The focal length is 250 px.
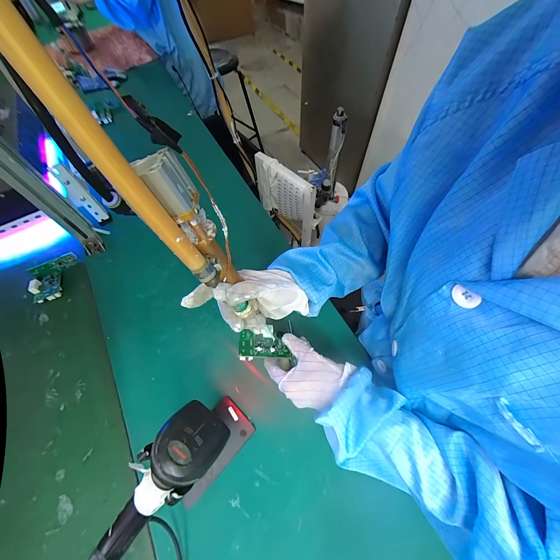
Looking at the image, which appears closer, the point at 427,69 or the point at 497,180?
the point at 497,180

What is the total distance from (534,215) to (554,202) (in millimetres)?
10

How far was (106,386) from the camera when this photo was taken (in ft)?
1.608

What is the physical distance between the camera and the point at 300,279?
1.027 feet

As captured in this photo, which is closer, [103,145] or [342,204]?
[103,145]

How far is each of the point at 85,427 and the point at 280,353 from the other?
38.9 centimetres

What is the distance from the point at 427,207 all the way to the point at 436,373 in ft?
0.528

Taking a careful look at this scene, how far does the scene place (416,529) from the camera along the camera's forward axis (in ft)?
1.216

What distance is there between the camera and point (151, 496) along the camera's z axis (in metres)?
0.261

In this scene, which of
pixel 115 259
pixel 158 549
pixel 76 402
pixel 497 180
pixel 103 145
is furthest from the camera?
pixel 115 259

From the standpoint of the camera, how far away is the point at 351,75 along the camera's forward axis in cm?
110.4

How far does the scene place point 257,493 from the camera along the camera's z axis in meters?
0.400

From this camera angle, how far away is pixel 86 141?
13.9cm

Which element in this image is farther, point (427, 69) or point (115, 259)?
point (427, 69)

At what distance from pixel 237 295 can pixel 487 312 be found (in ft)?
0.708

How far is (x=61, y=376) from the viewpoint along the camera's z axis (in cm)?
49.9

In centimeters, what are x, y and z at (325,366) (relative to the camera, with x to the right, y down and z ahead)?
(5.7, 10.9, 31.7)

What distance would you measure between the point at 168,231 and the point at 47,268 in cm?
62.6

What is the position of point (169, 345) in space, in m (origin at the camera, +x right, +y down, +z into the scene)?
(-0.230, 0.136, 0.521)

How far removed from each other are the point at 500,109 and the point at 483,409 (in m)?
0.226

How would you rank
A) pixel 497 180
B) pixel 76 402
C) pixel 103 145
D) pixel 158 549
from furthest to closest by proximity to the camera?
pixel 76 402 → pixel 158 549 → pixel 497 180 → pixel 103 145

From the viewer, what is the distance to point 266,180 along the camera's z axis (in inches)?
32.13

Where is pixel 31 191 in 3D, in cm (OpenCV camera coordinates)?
(-48.4, -17.2, 48.8)
